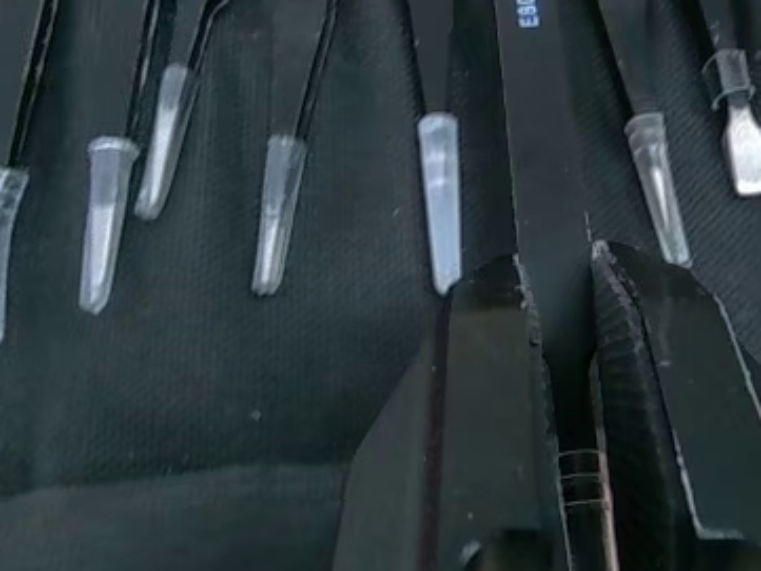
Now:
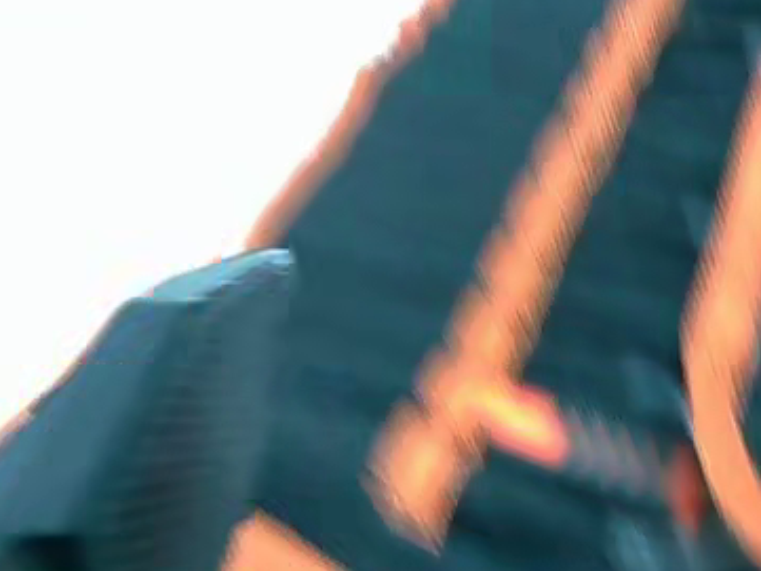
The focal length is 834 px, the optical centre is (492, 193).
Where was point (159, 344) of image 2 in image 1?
on the gripper
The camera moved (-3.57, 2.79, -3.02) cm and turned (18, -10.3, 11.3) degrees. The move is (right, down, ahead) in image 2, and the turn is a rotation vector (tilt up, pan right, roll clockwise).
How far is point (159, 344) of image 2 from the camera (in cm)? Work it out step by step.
Match in image 1: it moves with the camera, so can't triangulate
Depth by eye ≈ 6.9 cm
